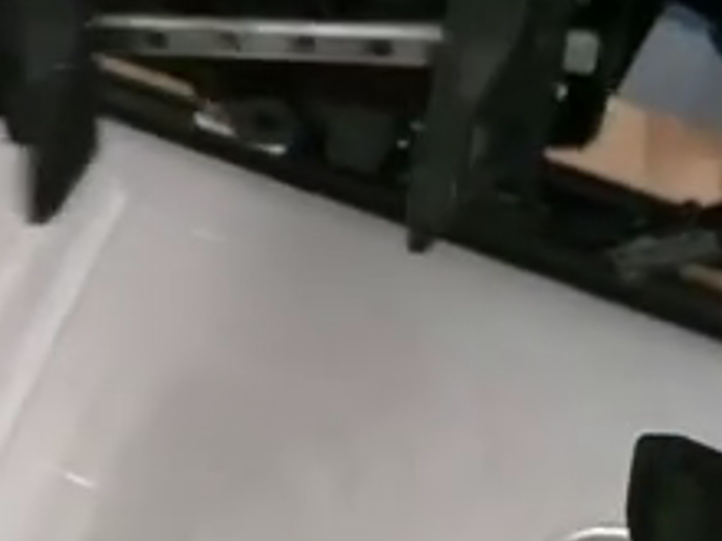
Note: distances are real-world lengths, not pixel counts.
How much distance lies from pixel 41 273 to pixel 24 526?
0.130m

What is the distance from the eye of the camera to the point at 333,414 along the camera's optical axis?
1.540ft

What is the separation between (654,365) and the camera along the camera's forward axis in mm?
543

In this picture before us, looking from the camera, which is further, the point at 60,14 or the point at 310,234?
the point at 310,234

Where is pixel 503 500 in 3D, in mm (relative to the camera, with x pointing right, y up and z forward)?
(58, -98, 465)

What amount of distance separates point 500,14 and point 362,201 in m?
0.313

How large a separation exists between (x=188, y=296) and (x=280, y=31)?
233mm

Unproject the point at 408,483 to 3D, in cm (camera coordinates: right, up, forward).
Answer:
(1.8, -9.0, 45.7)

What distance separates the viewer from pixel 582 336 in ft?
1.782

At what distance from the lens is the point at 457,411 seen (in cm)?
49.1

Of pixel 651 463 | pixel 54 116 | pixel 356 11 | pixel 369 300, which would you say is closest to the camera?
pixel 651 463

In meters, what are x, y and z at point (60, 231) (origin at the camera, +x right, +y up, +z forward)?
(-0.144, 0.019, 0.494)

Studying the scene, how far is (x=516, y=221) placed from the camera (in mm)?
564

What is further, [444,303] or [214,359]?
[444,303]

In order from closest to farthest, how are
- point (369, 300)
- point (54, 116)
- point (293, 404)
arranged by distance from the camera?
point (54, 116), point (293, 404), point (369, 300)

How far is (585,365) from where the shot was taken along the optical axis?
1.745ft

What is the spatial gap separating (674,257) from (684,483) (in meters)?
0.453

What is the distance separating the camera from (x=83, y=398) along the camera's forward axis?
437mm

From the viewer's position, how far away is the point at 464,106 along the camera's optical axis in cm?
23.5

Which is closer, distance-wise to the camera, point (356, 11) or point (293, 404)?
point (356, 11)

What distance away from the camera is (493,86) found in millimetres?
246

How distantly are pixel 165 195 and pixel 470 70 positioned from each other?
1.022ft

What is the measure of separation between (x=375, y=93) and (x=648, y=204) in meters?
0.322
